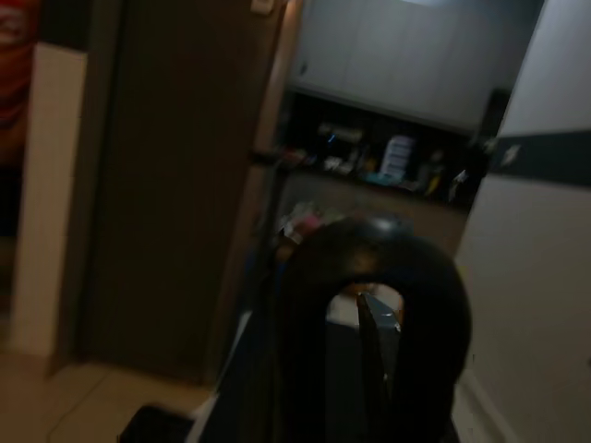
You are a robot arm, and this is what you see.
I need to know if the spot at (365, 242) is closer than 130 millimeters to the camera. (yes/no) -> Yes
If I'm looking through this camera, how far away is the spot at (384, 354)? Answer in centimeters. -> About 8 centimeters
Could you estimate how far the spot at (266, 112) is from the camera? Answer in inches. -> About 45 inches
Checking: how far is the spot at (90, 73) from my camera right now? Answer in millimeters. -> About 1073 millimeters
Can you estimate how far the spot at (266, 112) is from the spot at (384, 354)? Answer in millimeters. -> About 1126 millimeters
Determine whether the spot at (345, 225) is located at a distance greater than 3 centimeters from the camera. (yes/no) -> Yes
